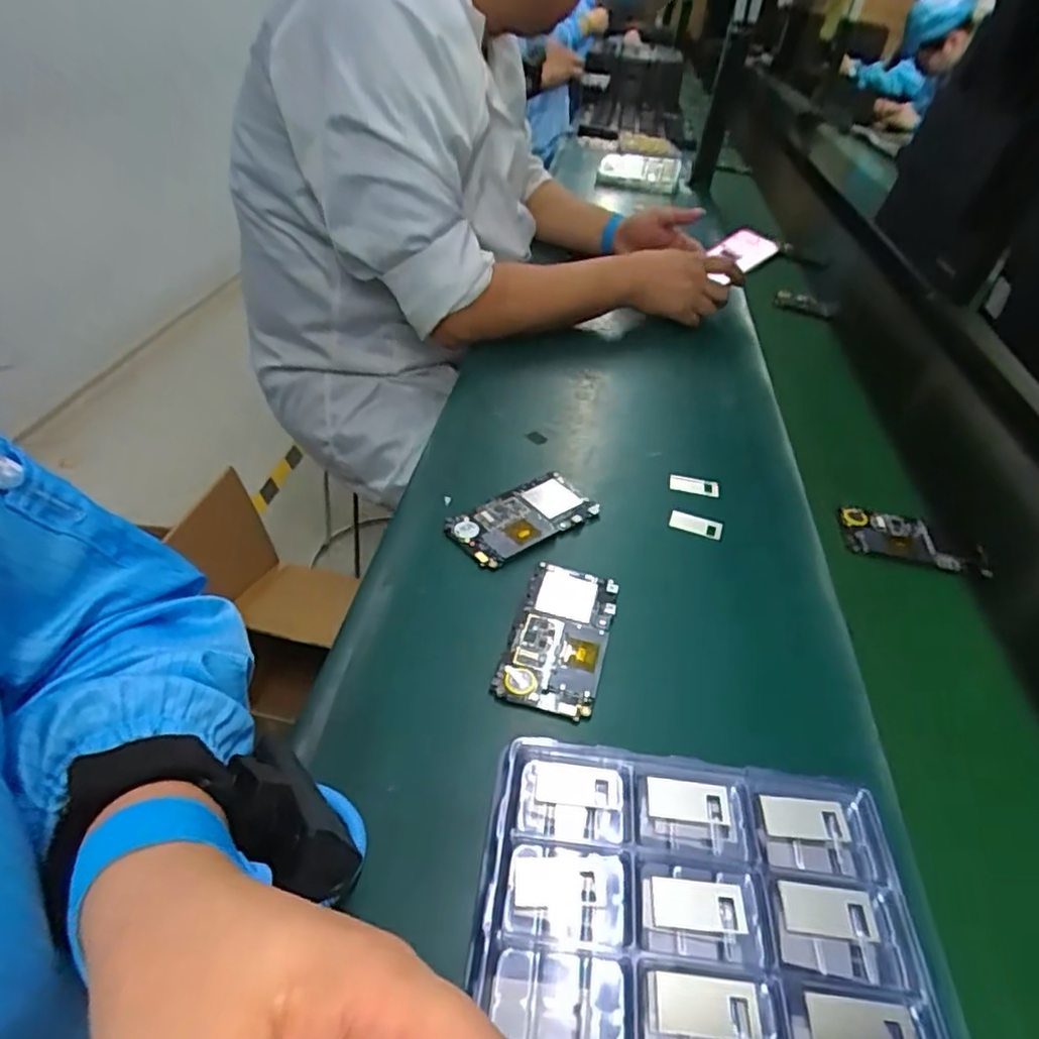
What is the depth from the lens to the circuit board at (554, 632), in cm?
46.3
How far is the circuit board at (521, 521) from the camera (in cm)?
56.3
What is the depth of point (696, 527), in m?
0.57
